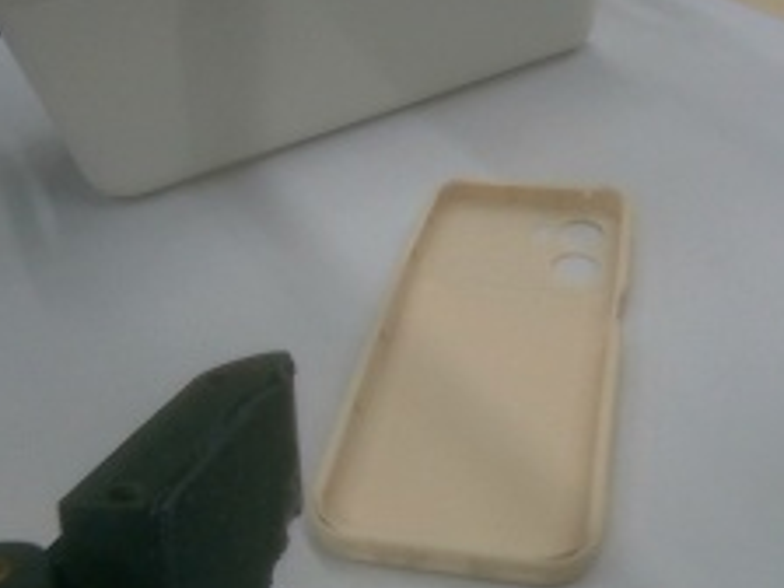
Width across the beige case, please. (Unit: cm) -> Approximately 8.4cm.
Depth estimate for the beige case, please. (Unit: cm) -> The beige case sits about 24.6cm away.
